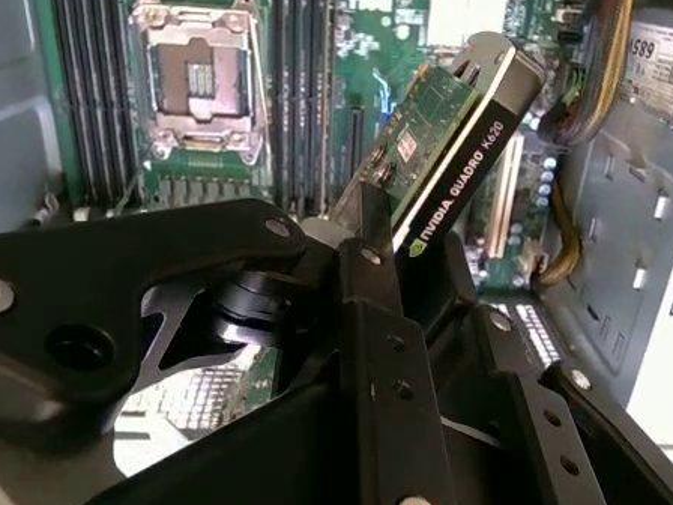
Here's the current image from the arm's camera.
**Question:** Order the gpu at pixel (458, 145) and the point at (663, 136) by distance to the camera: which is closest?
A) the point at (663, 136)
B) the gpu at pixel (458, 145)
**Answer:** B) the gpu at pixel (458, 145)

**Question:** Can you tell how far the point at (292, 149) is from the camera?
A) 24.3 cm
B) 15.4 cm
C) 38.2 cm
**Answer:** C) 38.2 cm

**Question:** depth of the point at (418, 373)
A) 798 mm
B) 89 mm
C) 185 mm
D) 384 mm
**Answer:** B) 89 mm

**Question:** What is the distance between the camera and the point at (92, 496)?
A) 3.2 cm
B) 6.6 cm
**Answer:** B) 6.6 cm

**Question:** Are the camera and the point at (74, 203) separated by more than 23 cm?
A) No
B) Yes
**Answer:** B) Yes

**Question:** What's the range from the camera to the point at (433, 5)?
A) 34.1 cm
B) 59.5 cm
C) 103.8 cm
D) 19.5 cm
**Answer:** A) 34.1 cm

